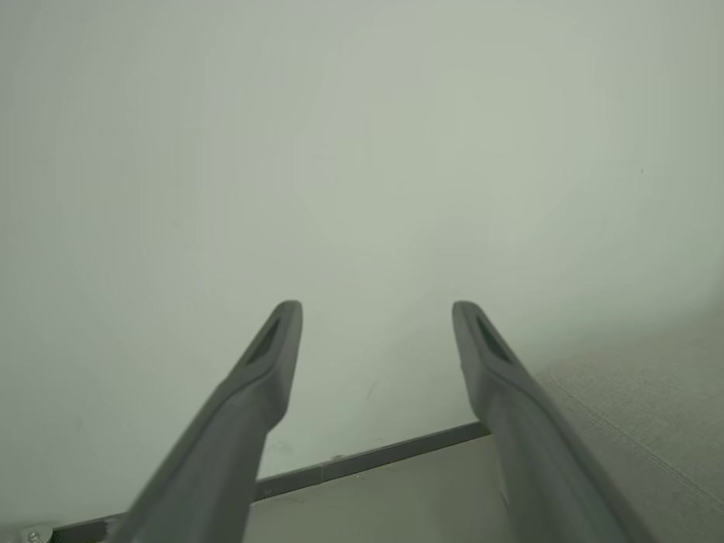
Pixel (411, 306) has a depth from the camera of 0.738 m.
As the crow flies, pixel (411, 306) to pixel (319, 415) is 0.282 m.
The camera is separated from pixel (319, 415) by 0.746 m.
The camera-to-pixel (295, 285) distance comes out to 0.652 m.
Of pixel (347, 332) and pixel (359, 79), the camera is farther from pixel (347, 332).
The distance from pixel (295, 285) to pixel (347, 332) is 0.137 m.
